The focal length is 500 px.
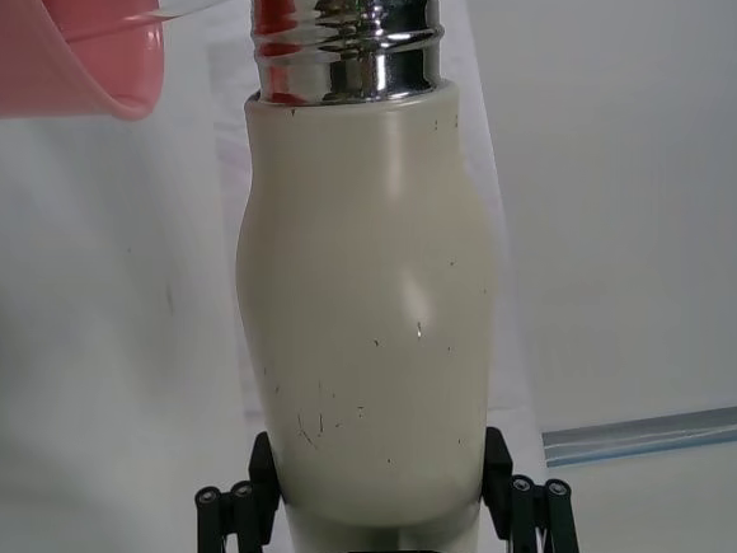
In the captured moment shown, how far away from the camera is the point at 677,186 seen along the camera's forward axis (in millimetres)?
704

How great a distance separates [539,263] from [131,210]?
56.6cm

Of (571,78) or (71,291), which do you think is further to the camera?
(571,78)

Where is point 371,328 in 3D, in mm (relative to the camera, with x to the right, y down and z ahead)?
(1, 12, 120)

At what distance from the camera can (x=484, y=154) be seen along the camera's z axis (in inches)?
22.98

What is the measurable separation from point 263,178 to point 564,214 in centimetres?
66.1

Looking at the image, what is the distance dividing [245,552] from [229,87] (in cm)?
54.4

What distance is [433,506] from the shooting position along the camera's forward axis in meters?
0.145

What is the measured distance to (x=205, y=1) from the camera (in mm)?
567

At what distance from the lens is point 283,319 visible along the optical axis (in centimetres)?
12.5

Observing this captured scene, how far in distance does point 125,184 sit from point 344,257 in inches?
9.17

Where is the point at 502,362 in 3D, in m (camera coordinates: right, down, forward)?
(0.146, 0.094, 0.545)

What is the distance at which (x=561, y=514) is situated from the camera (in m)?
0.142

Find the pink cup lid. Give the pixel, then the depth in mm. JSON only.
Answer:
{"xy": [57, 41], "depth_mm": 78}

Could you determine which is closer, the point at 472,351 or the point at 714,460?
the point at 472,351

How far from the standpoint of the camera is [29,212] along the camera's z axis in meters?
0.200

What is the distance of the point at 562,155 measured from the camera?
0.693 meters

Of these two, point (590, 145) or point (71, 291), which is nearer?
point (71, 291)

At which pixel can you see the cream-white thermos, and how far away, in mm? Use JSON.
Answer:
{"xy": [369, 289], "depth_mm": 116}
